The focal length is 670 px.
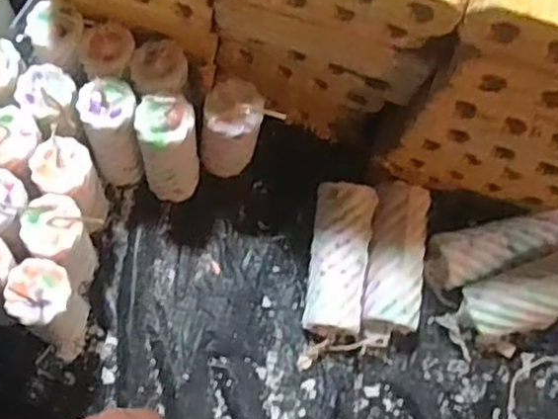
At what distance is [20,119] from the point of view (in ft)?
1.822

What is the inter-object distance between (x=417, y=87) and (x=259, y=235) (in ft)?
0.724

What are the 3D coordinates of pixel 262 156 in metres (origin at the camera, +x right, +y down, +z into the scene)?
(-0.021, -0.057, 0.717)

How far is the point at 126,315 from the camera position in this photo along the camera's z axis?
63.5 centimetres

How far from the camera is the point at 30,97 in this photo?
1.858 feet

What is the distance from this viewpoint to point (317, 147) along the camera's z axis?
2.396 ft

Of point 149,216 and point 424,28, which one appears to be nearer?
point 424,28

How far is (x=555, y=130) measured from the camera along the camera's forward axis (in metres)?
0.525

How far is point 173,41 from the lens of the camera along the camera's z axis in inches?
23.38

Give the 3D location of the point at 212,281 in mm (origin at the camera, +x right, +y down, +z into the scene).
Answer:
(-68, 70, 662)

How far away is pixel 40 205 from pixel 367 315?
311 mm

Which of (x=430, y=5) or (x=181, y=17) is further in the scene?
(x=181, y=17)

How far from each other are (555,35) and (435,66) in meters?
0.106

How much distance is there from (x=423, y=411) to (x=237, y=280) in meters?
0.206

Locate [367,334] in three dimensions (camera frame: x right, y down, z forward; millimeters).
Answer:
(79, 116, 652)

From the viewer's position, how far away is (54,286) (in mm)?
514

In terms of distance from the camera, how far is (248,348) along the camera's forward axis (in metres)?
0.645

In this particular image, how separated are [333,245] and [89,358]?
9.99 inches

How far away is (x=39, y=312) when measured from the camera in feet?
1.653

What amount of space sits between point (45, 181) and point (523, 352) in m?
0.468

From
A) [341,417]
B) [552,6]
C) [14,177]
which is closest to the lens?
[552,6]

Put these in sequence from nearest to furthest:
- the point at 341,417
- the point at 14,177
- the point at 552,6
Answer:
1. the point at 552,6
2. the point at 14,177
3. the point at 341,417

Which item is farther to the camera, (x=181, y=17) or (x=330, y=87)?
(x=330, y=87)
